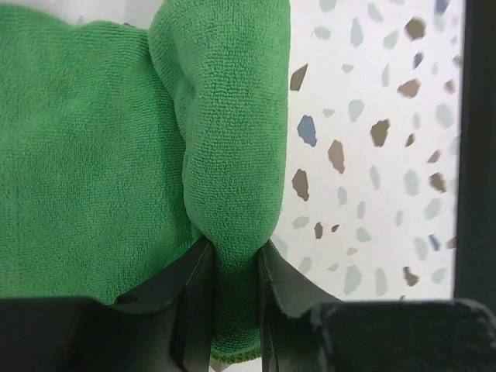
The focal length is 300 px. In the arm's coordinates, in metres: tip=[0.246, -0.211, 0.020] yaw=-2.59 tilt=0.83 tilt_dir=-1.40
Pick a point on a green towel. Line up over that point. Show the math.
Green towel: pixel (143, 137)
Where the gripper would land: (225, 231)
Error right in the image: about -0.042 m
Error up in the image: about 0.048 m
Image right, in the arm's axes = (cos(yaw), sin(yaw)) = (cos(-2.59), sin(-2.59)) = (-0.852, -0.524)
Image up, in the arm's axes = (-sin(yaw), cos(yaw)) = (0.524, -0.852)
Move = error right * image right + error up * image up = -0.042 * (-0.852, -0.524) + 0.048 * (0.524, -0.852) = (0.061, -0.019) m
New position = tip + move = (0.246, -0.211) + (0.061, -0.019) = (0.307, -0.230) m
Length of the move = sqrt(0.061^2 + (-0.019)^2) = 0.064 m
Lined up before moving (within 0.02 m)? 0.064 >= 0.02, so no
